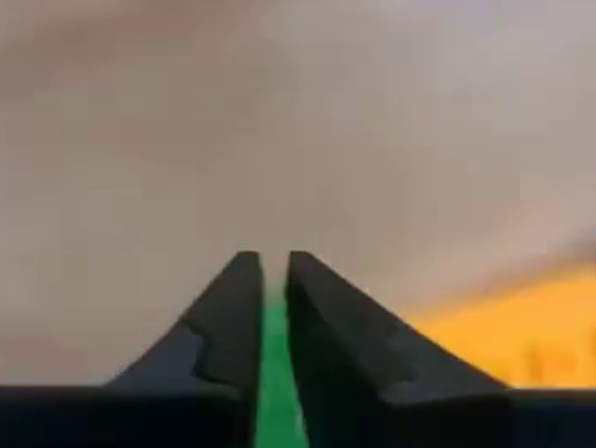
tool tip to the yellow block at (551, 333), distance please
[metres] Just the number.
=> 0.084
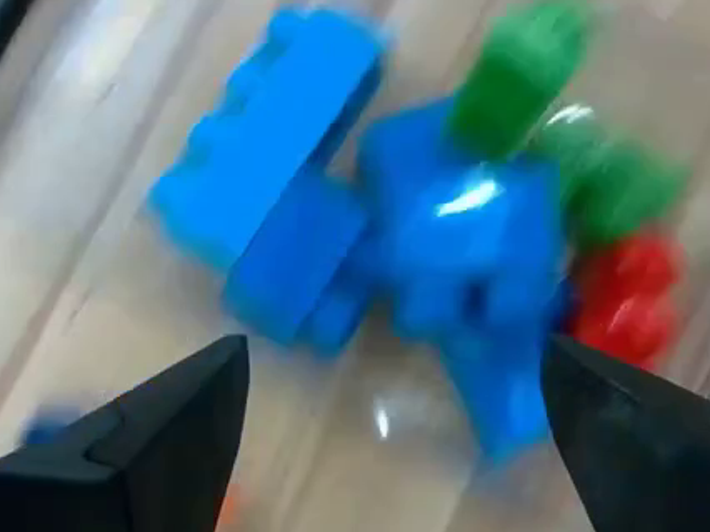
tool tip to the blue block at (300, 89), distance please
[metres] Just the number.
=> 0.167
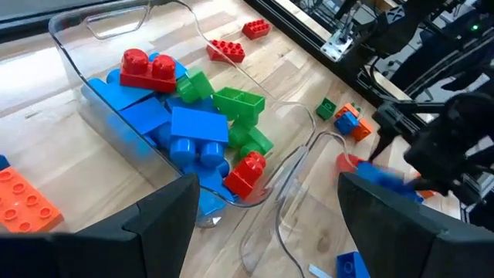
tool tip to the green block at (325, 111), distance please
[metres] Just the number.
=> 0.402
